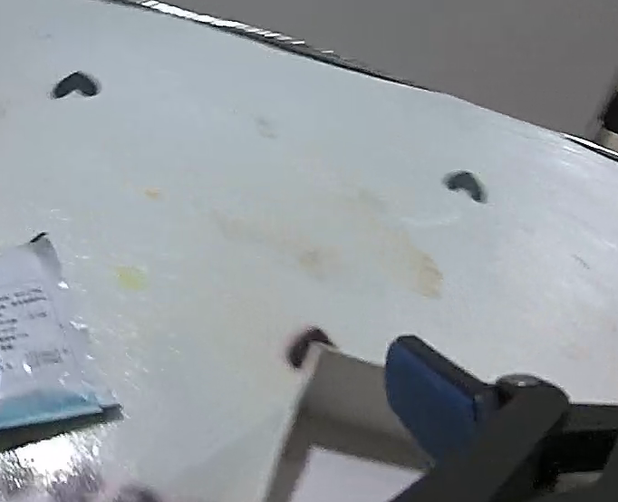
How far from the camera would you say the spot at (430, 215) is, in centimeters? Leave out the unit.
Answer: 40.2
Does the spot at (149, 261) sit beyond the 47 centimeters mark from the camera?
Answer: no
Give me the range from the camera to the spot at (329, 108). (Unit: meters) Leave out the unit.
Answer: 0.444
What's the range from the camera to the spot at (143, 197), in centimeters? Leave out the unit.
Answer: 35.4
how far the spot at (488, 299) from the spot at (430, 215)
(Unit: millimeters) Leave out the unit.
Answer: 65
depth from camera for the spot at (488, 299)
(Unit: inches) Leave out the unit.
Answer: 14.5
